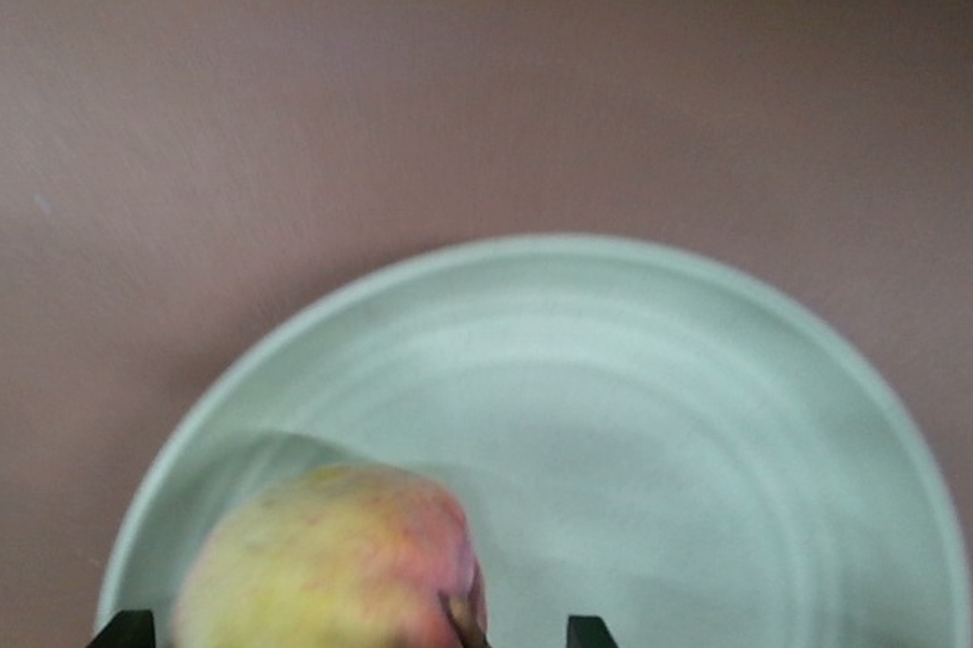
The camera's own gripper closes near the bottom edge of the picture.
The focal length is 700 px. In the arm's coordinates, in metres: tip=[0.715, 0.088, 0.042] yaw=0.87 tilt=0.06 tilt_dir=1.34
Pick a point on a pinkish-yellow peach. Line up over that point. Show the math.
Pinkish-yellow peach: at (334, 636)
Going straight down, the gripper lands at: (366, 630)
Gap right in the image: about -0.007 m
Gap up in the image: about 0.010 m
Image right, in the arm's axes = (cos(yaw), sin(yaw)) = (cos(0.87), sin(0.87)) = (0.645, 0.764)
Image up, in the arm's axes = (-sin(yaw), cos(yaw)) = (-0.764, 0.645)
Move = gap right * image right + gap up * image up = -0.007 * (0.645, 0.764) + 0.010 * (-0.764, 0.645) = (-0.012, 0.001) m
New position = tip + move = (0.715, 0.088) + (-0.012, 0.001) = (0.703, 0.089) m
Distance to move = sqrt((-0.012)^2 + 0.001^2) = 0.012 m
Lined up to begin with (within 0.02 m)? 0.012 < 0.02, so yes
